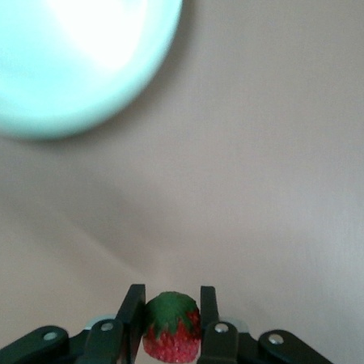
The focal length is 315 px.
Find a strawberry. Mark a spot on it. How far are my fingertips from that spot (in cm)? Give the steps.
Where the fingertips would meet: at (172, 316), depth: about 16.4 cm
Strawberry: at (170, 332), depth: about 13.1 cm
Forward = object depth - fingertip depth = 13.1 - 16.4 = -3.3 cm
Right of the fingertips: about 0.2 cm
Down from the fingertips: about -0.6 cm
Distance = sqrt(forward^2 + right^2 + down^2) = sqrt((-3.3)^2 + 0.2^2 + (-0.6)^2) = 3.4 cm
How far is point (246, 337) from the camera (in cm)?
12.1
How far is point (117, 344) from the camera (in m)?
0.107
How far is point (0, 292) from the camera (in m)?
0.247
